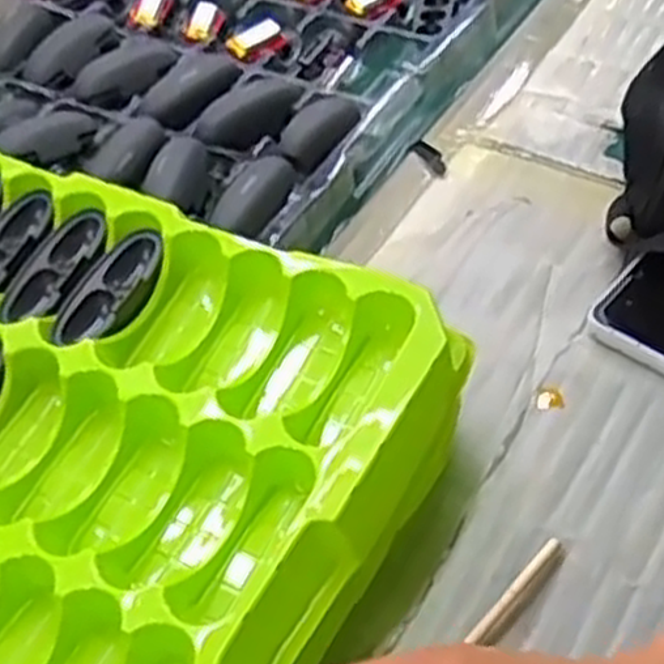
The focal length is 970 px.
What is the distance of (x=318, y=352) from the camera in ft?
1.328

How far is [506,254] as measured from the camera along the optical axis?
19.44 inches

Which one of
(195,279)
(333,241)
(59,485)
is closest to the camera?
(59,485)

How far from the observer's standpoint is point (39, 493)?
39.5 centimetres

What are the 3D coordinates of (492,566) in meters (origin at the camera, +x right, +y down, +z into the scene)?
(0.064, 0.093, 0.374)

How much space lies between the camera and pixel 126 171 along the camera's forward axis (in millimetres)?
523

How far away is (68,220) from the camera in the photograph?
1.495 feet

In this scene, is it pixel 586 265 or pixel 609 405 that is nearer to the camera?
pixel 609 405

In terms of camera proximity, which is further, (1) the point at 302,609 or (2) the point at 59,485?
(2) the point at 59,485

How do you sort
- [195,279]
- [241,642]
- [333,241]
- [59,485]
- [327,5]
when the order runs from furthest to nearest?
[327,5] > [333,241] > [195,279] > [59,485] > [241,642]

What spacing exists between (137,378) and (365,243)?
17.3 cm

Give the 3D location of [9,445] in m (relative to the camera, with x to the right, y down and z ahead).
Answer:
(-0.133, 0.048, 0.411)

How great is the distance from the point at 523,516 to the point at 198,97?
12.27 inches

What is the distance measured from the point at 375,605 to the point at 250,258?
155mm

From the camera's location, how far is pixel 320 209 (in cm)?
51.7

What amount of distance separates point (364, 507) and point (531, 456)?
0.105 m

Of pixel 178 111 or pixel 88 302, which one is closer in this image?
pixel 88 302

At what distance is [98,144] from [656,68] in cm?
30.8

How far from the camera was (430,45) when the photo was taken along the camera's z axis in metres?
0.601

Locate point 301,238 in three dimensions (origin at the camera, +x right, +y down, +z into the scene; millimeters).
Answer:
(-15, -47, 511)

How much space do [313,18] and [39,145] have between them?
0.188 metres

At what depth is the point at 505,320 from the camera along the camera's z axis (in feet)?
1.536

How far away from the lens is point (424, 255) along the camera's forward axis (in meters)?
0.500
